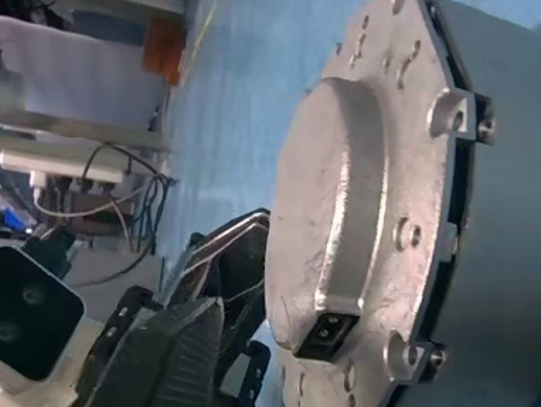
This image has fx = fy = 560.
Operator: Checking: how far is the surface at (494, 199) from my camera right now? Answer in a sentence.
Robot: Seen from the camera, the surface at (494, 199) lies at a depth of 7.7 cm.
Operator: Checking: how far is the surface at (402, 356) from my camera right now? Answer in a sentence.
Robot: Seen from the camera, the surface at (402, 356) lies at a depth of 8.1 cm.
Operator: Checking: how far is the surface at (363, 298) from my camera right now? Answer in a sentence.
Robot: Seen from the camera, the surface at (363, 298) lies at a depth of 9.2 cm.
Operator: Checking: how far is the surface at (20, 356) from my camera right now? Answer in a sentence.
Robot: Seen from the camera, the surface at (20, 356) lies at a depth of 19.5 cm.
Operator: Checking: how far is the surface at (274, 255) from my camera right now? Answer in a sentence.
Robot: Seen from the camera, the surface at (274, 255) lies at a depth of 12.5 cm.
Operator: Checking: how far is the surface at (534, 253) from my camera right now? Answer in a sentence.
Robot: Seen from the camera, the surface at (534, 253) lies at a depth of 7.8 cm.
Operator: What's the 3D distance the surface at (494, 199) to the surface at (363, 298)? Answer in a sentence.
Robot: The surface at (494, 199) and the surface at (363, 298) are 2.8 cm apart.
